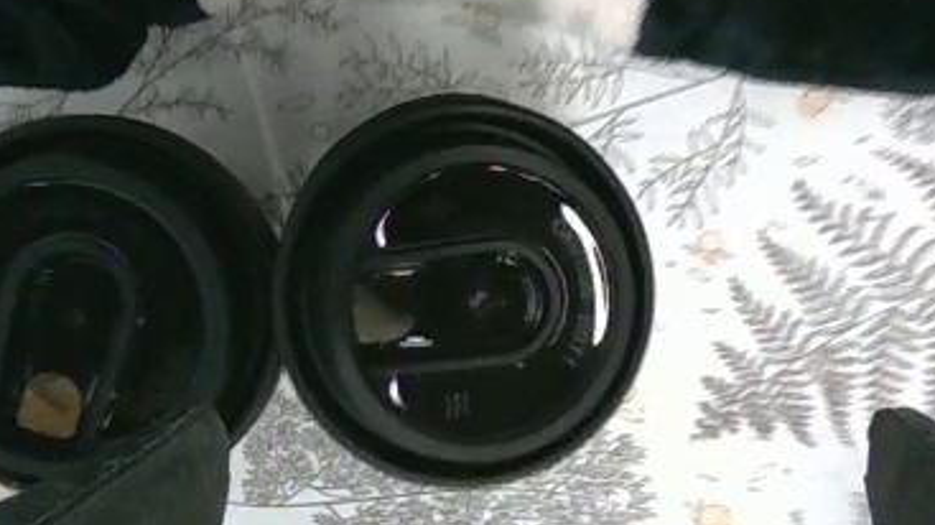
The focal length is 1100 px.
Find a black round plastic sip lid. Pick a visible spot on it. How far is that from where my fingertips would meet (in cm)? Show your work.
Where the fingertips would meet: at (552, 417), depth: about 14.9 cm
Black round plastic sip lid: at (462, 299), depth: about 24.2 cm
Ahead = object depth - fingertip depth = 24.2 - 14.9 = 9.3 cm
Right of the fingertips: about -2.1 cm
Down from the fingertips: about -1.4 cm
Total distance = sqrt(ahead^2 + right^2 + down^2) = sqrt(9.3^2 + (-2.1)^2 + (-1.4)^2) = 9.6 cm
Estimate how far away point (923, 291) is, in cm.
36.0
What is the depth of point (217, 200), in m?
0.249
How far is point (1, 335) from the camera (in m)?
0.236
